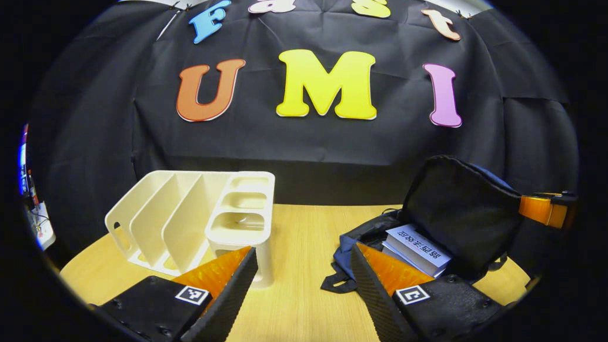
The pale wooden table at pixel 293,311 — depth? 21.2 cm
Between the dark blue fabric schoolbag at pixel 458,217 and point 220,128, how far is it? 73.4 cm
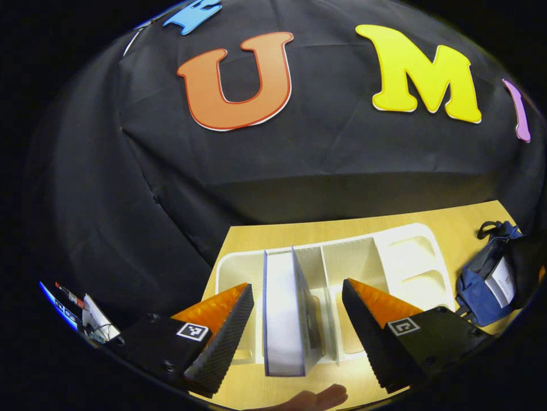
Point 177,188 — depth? 54.5 cm
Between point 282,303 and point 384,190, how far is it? 41.6 cm
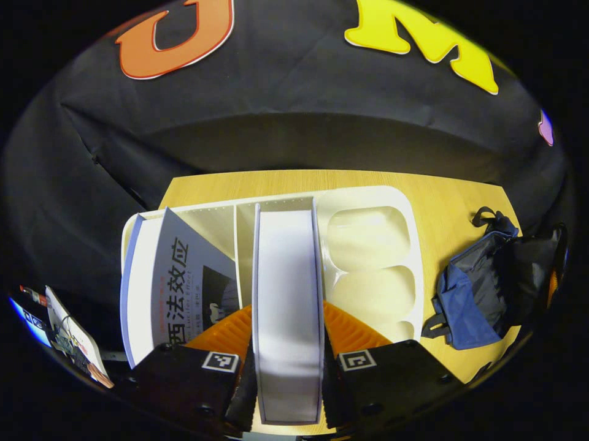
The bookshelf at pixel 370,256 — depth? 17.9 cm
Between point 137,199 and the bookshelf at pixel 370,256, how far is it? 74.8 cm
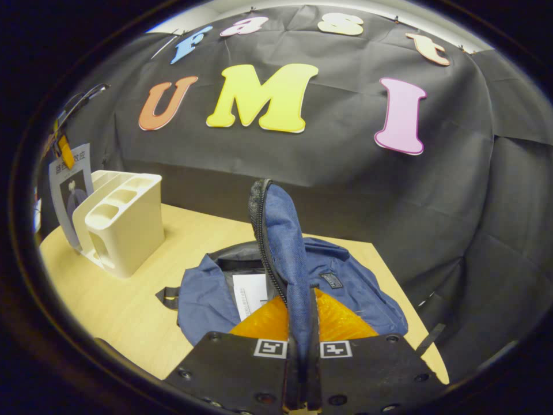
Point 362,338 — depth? 5.8 cm
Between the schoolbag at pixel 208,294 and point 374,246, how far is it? 57.5 cm
